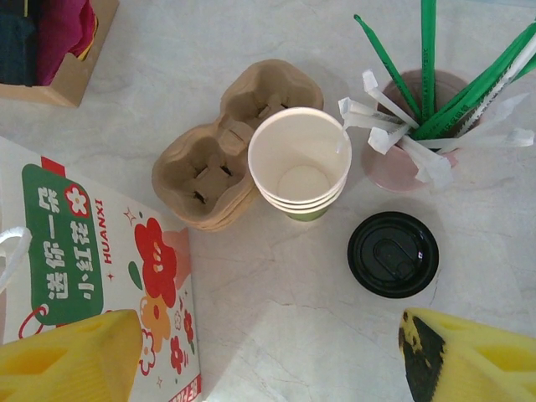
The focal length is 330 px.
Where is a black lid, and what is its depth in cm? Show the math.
Position in the image: (394, 251)
Edge pixels: (347, 255), (438, 255)
Span in the image = 438 - 347 = 91 px
Real span ≈ 9.0 cm
Distance = focal length * real span / span in the image = 330 * 9.0 / 91 = 32.6 cm
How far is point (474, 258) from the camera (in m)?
0.37
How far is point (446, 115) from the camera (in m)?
0.31
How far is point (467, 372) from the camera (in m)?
0.06
